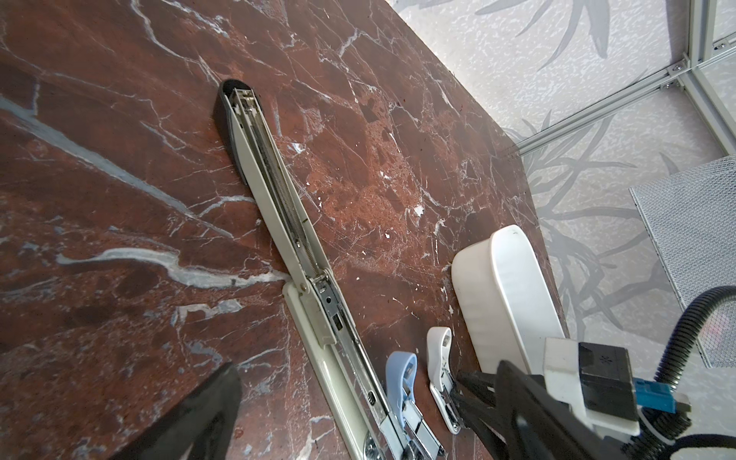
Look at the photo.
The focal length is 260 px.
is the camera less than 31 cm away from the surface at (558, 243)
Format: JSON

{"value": false}

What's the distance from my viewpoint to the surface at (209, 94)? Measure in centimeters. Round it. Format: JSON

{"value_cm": 19}

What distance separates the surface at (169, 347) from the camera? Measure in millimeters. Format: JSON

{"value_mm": 139}

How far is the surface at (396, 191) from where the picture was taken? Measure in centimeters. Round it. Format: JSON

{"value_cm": 32}

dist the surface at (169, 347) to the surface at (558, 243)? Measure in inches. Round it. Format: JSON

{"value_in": 35}

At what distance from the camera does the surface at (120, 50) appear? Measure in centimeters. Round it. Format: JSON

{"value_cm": 16}

